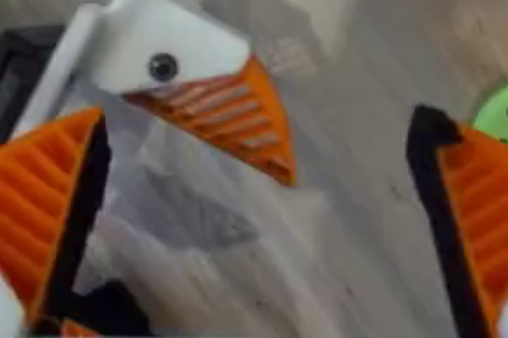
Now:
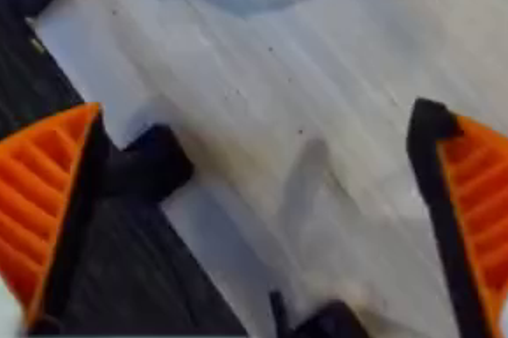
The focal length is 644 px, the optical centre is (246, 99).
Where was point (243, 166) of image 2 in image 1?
[200, 329]
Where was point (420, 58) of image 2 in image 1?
[381, 260]
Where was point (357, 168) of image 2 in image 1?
out of view
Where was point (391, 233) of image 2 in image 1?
out of view
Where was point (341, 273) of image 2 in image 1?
out of view
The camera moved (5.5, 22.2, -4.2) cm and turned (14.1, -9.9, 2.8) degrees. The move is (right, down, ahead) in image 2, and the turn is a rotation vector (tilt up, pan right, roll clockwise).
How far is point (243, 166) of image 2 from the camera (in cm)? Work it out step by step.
In image 1: (200, 329)
Lens distortion: small
Without the rotation = (200, 329) rotated by (-14.1, 9.9, -2.8) degrees = (331, 531)
Parallax in y = 531 - 166 = 365 px
Pixels from centre = 531 - 99 = 432 px
Depth = (focal length * move down - pixels from centre * move ahead) / parallax = (644 * 22.2 - 432 * (-4.2)) / 365 = (14296.8 - (-1814.4)) / 365 = 16111.2 / 365 = 44.1 cm
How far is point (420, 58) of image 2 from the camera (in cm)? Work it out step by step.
In image 1: (381, 260)
Lens distortion: small
Without the rotation = (381, 260) rotated by (-14.1, 9.9, -2.8) degrees = (538, 448)
Parallax in y = 448 - 58 = 390 px
Pixels from centre = 448 - 99 = 349 px
Depth = (focal length * move down - pixels from centre * move ahead) / parallax = (644 * 22.2 - 349 * (-4.2)) / 390 = (14296.8 - (-1465.8)) / 390 = 15762.6 / 390 = 40.4 cm
